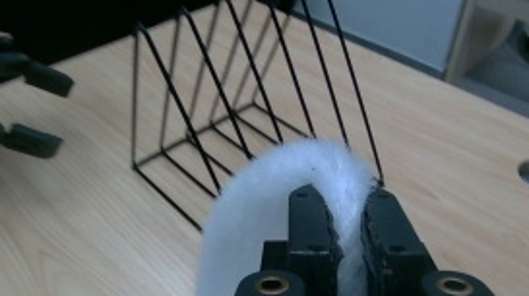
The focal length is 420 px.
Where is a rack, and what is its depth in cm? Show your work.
Location: (245, 95)
Endpoints: (132, 137), (353, 72)
Size in pixels = √((353 - 132)² + (137 - 72)²) = 230 px
True size ≈ 28.3 cm
Depth = focal length · true size / size in pixels = 420 · 28.3 / 230 = 51.7 cm
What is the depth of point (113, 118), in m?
0.47
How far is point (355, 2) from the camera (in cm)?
161.4
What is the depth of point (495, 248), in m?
0.36
